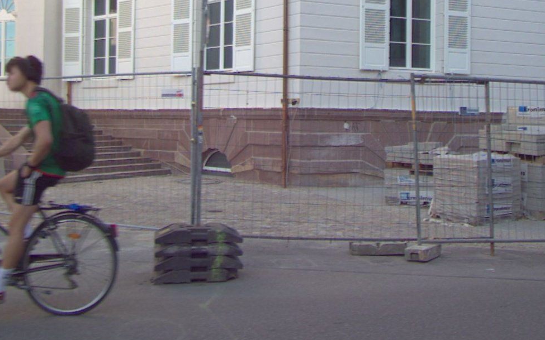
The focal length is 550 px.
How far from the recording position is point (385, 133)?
12.8 meters

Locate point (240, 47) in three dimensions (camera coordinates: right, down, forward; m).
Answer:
(-0.76, -2.80, 12.89)

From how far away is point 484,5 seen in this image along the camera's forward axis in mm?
13368

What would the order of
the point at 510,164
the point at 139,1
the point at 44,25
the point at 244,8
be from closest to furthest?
the point at 510,164 → the point at 244,8 → the point at 139,1 → the point at 44,25

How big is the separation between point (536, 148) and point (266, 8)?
21.3 ft

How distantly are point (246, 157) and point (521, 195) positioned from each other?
6.18 m

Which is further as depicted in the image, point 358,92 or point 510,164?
point 358,92

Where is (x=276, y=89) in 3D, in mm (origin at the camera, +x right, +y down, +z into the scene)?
(105, -1747, 12286)

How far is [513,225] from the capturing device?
8114mm

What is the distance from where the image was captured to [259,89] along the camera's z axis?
1269 cm

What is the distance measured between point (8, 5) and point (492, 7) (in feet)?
46.6

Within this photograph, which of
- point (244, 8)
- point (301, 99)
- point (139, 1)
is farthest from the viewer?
point (139, 1)

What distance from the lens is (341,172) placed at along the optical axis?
1249 cm

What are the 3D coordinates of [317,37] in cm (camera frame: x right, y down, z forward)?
(100, -281, 1193)

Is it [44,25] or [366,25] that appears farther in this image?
[44,25]

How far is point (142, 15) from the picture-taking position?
15.1m

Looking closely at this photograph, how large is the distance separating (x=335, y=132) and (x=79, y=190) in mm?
8902

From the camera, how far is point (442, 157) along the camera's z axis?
8.66 meters

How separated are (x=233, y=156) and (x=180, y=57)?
10.1 ft

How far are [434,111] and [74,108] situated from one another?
35.1 ft

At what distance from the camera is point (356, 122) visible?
1250cm

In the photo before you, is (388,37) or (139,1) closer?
(388,37)

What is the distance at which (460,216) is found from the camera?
8.57m
